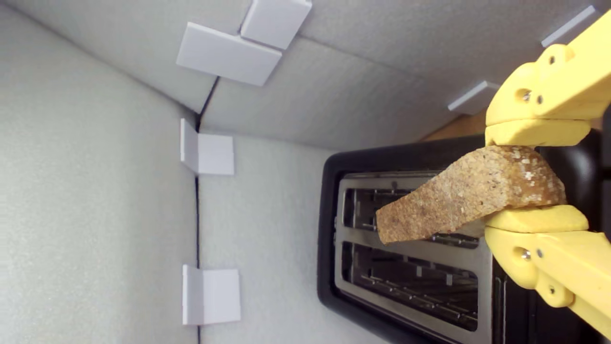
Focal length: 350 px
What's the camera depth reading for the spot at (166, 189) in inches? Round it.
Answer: 20 in
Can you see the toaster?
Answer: Yes
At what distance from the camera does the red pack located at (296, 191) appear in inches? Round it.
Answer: I can't spot any red pack.
